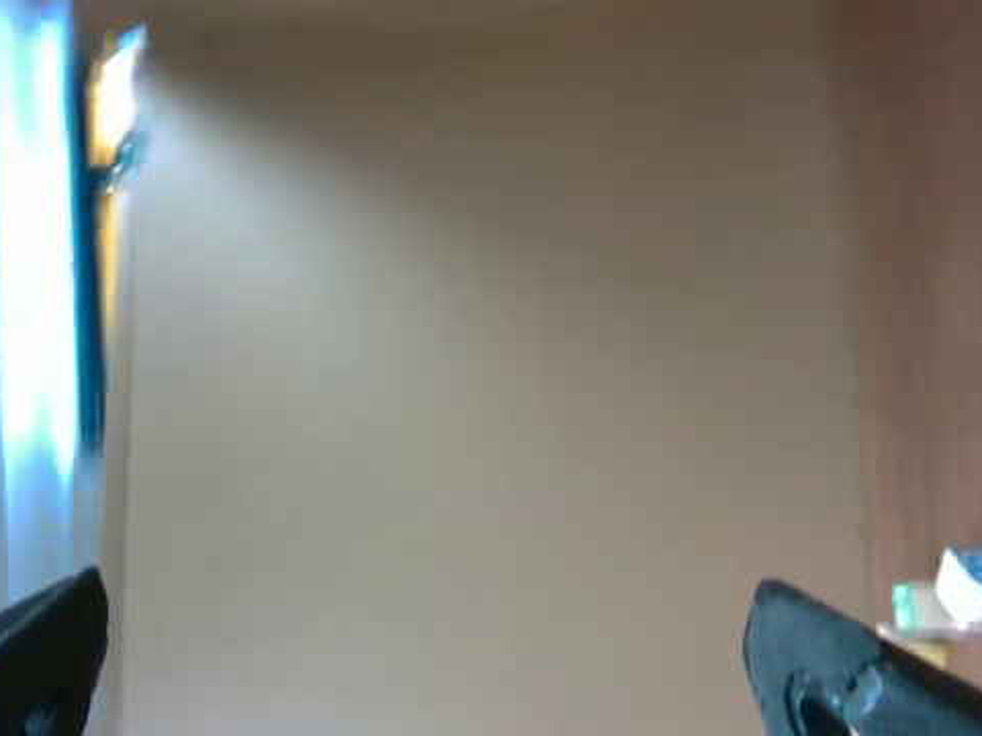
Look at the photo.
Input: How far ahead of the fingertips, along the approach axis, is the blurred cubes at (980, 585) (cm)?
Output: 22.3
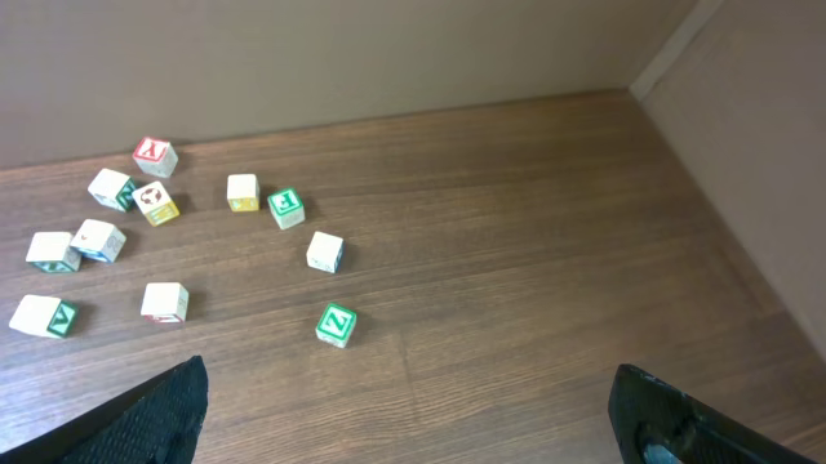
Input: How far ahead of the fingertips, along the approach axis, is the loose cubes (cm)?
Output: 25.8
